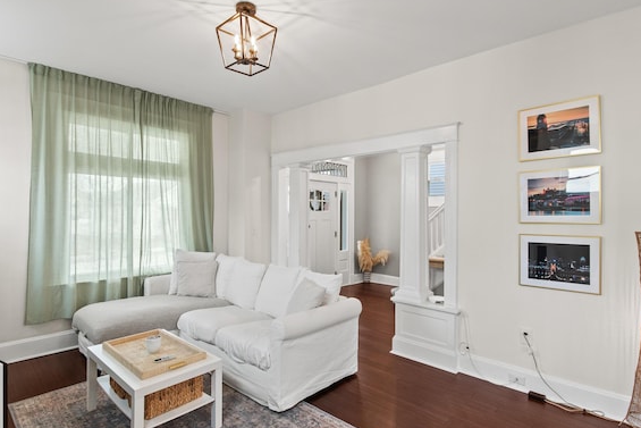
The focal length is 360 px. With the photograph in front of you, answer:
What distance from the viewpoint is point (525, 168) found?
2955 mm

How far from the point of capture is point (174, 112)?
4.56 m

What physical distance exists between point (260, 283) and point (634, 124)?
3.33 metres

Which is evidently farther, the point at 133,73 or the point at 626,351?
the point at 133,73

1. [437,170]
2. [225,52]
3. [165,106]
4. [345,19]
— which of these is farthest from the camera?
[437,170]

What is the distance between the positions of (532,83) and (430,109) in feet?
2.92

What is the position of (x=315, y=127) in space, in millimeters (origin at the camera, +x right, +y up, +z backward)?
(-56, 1118, -4679)

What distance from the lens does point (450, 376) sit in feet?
10.5

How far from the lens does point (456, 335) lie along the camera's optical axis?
3309 mm

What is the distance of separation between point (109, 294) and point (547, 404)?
4218 mm

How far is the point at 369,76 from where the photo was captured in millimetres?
3766

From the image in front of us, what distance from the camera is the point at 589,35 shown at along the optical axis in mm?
2651

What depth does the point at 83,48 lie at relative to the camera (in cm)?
318

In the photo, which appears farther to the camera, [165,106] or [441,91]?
[165,106]

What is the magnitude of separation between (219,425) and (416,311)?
204cm

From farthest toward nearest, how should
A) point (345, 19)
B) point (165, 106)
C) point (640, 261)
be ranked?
point (165, 106) > point (345, 19) > point (640, 261)

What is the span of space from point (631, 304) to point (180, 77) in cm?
441

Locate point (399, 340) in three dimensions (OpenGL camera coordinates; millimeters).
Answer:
(808, -1275, -3692)

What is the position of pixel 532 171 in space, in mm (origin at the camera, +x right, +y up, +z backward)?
(1714, 340, -2903)

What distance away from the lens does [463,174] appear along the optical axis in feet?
10.9

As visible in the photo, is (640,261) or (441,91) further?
(441,91)

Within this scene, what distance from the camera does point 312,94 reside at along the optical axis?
4.37 meters

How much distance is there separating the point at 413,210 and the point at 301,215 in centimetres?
192
